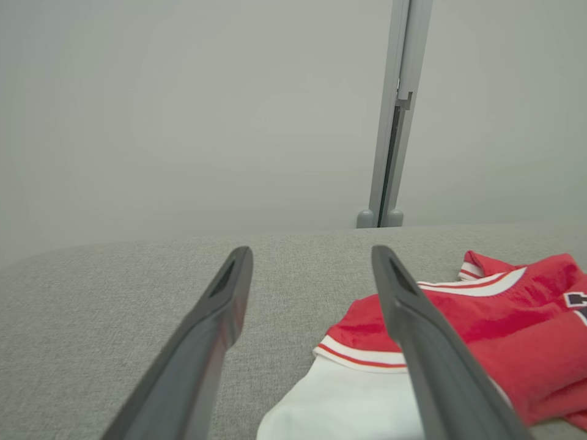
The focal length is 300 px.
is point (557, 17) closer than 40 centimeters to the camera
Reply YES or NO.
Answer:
NO
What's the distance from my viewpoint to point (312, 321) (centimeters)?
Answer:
Somewhere near 23.8 centimeters.
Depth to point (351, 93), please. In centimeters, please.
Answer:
60.6 centimeters.
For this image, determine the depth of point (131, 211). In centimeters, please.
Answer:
71.5 centimeters.
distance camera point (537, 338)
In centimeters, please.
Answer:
Its depth is about 14.0 centimeters.
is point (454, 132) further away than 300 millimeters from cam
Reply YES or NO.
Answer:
YES
